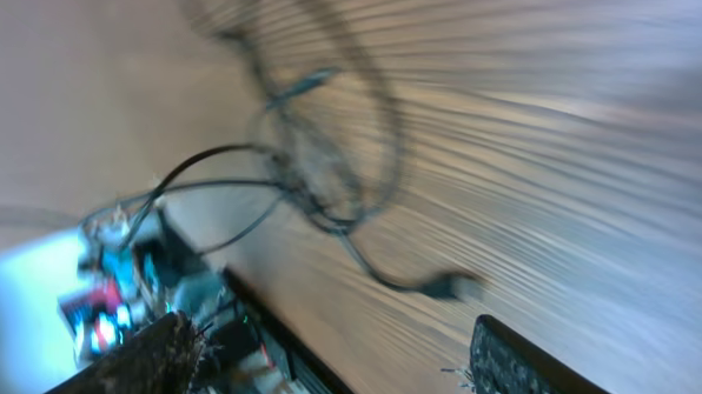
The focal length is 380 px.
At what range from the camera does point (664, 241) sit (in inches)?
6.00

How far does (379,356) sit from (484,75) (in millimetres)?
293

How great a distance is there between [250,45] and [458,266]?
0.252 metres

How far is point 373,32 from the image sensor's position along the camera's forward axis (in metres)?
0.220

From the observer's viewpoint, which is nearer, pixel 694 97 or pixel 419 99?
pixel 694 97

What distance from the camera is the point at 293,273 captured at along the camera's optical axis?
0.464 m

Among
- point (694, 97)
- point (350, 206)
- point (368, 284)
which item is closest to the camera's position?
point (694, 97)

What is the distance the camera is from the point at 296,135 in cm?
33.2

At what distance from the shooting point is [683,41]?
0.126m

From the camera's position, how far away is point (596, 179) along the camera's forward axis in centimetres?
16.2

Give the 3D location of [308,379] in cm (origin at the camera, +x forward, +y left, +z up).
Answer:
(52.5, 5.9, -25.1)

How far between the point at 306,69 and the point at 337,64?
1.45 inches

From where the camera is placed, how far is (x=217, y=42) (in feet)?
1.240

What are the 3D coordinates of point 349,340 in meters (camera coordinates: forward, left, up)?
(0.415, 0.002, -0.156)

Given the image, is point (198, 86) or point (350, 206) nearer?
point (350, 206)

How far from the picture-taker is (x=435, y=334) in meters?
0.293

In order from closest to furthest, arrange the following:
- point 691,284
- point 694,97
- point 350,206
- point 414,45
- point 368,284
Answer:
point 694,97 < point 691,284 < point 414,45 < point 350,206 < point 368,284

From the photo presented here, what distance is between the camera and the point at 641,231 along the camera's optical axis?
0.157m

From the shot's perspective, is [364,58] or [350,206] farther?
[350,206]

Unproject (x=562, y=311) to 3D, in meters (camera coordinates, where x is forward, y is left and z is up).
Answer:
(0.200, -0.109, -0.059)

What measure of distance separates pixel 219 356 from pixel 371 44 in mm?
488

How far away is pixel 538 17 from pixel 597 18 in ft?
0.069

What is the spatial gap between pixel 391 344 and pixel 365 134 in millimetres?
199
